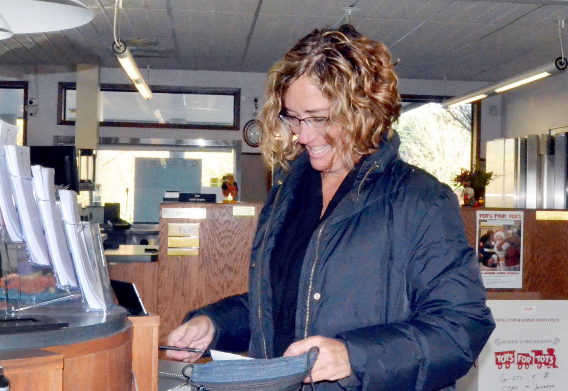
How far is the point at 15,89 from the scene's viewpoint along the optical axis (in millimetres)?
9667

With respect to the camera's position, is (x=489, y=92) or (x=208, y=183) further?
(x=208, y=183)

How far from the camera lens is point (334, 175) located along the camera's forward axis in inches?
66.2

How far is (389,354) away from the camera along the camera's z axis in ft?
4.23

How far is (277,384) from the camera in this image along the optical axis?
1.17 metres

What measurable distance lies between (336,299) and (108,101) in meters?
8.74

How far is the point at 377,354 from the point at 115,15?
5534mm

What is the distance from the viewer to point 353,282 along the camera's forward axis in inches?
56.1

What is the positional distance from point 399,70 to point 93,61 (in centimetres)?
374

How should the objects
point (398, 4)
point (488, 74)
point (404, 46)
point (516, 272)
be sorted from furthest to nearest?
point (488, 74), point (404, 46), point (398, 4), point (516, 272)

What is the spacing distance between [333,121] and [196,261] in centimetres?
323

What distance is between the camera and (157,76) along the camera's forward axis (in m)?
9.50

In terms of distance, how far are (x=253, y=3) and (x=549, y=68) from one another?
8.49 feet

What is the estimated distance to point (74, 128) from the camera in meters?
9.54

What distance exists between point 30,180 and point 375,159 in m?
0.69

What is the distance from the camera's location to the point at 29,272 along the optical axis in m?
1.44

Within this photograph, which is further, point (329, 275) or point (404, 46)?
point (404, 46)

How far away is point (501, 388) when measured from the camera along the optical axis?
4.26 meters

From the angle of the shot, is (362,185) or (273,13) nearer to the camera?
(362,185)

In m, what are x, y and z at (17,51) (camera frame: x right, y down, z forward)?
(-2.95, -1.59, 8.07)

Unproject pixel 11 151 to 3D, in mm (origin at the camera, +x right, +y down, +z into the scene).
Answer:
(-505, -83, 1364)

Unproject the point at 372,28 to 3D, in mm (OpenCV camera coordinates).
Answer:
(821, -1547, 6681)

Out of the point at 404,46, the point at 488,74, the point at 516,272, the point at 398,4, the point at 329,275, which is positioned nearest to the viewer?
the point at 329,275
